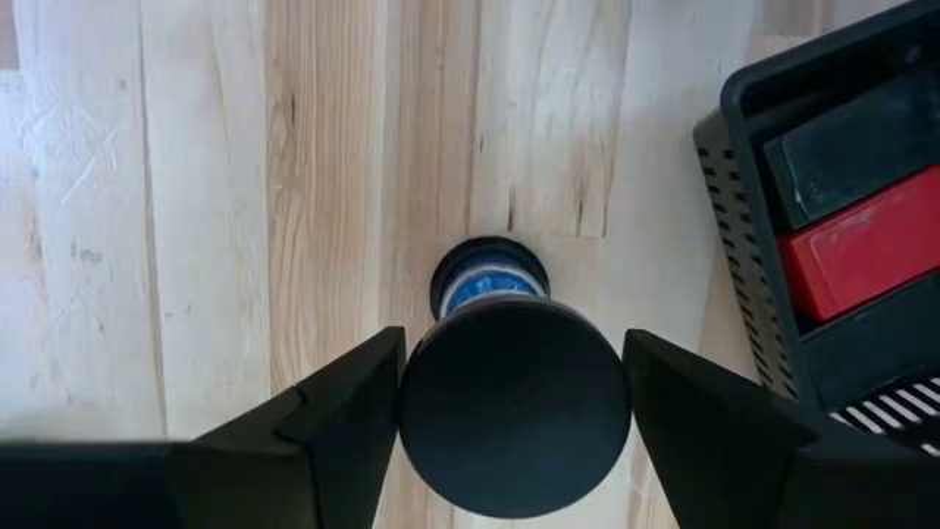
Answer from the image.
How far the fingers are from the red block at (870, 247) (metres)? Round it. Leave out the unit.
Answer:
0.15
